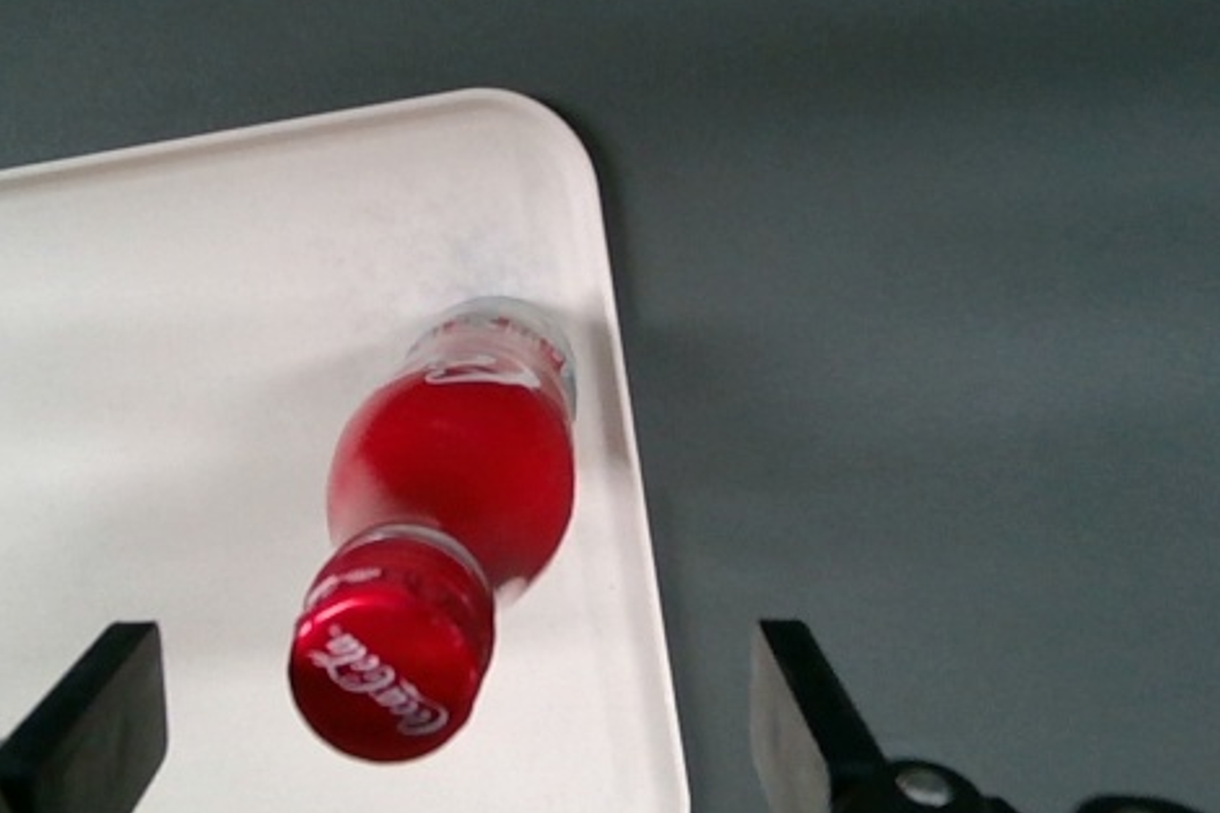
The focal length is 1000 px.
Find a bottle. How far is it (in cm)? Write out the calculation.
Pixel: (450, 489)
Opposite edges: (327, 505), (551, 553)
Span in pixels = sqrt((551 - 327)^2 + (553 - 505)^2) = 229 px
Real span ≈ 4.7 cm
Depth = focal length * real span / span in pixels = 1000 * 4.7 / 229 = 20.5 cm
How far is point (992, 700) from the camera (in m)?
0.33
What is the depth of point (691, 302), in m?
0.32
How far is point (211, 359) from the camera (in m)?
0.32
